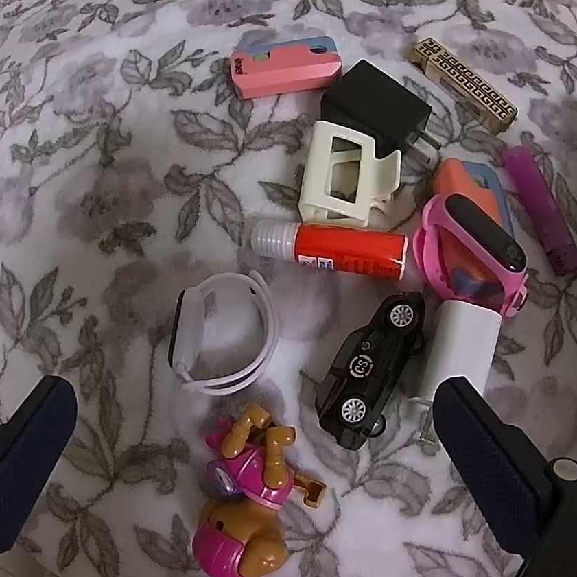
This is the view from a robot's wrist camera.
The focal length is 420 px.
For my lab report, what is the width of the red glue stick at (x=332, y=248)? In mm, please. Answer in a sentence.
The red glue stick at (x=332, y=248) is roughly 21 mm across.
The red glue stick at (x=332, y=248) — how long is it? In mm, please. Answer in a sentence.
End to end, the red glue stick at (x=332, y=248) spans about 76 mm.
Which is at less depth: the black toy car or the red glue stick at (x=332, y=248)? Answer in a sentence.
Comparing how far the black toy car and the red glue stick at (x=332, y=248) are from the camera, the nearer is the black toy car.
